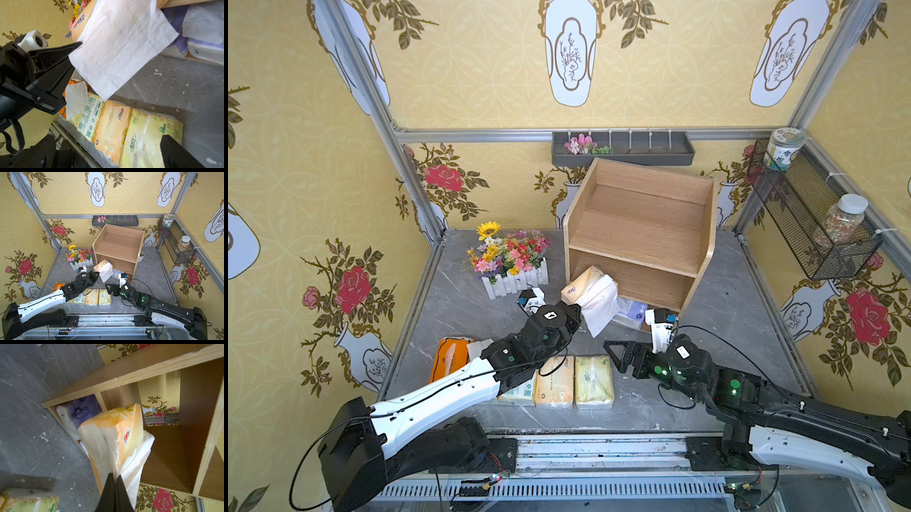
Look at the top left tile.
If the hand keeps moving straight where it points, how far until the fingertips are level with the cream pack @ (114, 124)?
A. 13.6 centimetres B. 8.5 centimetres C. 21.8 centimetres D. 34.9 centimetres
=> A. 13.6 centimetres
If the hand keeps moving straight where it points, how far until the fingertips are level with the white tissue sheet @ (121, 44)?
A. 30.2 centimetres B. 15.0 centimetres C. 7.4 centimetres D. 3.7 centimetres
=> C. 7.4 centimetres
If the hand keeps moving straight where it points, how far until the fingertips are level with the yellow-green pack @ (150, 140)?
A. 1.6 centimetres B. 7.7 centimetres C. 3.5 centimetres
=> B. 7.7 centimetres
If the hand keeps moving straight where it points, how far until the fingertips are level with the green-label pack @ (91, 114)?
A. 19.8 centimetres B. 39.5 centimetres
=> A. 19.8 centimetres
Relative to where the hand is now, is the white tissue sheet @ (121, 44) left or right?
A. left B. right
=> B. right
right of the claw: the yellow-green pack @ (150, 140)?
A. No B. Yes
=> B. Yes
